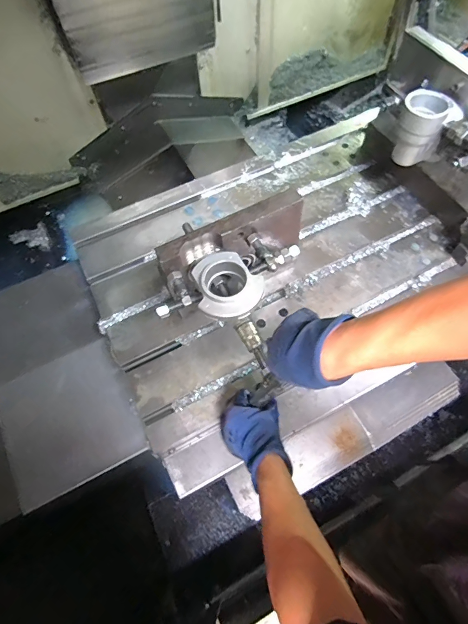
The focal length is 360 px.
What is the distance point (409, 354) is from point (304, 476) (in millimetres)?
613

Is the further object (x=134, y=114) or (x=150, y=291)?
(x=134, y=114)

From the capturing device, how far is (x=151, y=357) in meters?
0.69

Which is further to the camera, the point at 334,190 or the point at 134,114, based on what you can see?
the point at 134,114

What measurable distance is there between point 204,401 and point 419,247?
55.1 centimetres

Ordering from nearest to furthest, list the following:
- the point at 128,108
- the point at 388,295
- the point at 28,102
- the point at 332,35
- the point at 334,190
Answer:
the point at 388,295 < the point at 334,190 < the point at 28,102 < the point at 128,108 < the point at 332,35

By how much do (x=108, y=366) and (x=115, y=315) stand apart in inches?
4.24

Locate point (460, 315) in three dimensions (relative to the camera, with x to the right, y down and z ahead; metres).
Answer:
(0.183, 0.003, 0.292)

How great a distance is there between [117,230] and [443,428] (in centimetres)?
99.2

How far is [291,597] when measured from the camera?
1.101 feet

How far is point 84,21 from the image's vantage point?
918mm

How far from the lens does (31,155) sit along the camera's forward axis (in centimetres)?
121.6

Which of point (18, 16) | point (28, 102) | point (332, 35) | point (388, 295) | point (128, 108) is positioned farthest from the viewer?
point (332, 35)

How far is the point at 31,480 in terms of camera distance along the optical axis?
66.0cm

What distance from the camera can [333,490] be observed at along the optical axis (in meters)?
0.94

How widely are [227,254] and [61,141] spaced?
1.00m

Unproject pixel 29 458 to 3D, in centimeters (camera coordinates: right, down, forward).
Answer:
(-36.9, 26.5, 67.1)

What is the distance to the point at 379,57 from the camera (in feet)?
4.83

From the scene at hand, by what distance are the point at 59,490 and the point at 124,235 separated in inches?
20.46

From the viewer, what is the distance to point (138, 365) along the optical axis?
68.8 centimetres

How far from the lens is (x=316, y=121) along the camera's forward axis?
1656mm

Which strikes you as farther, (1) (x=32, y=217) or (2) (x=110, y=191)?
(1) (x=32, y=217)

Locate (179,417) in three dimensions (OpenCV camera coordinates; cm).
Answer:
(-9.5, 18.2, 63.9)
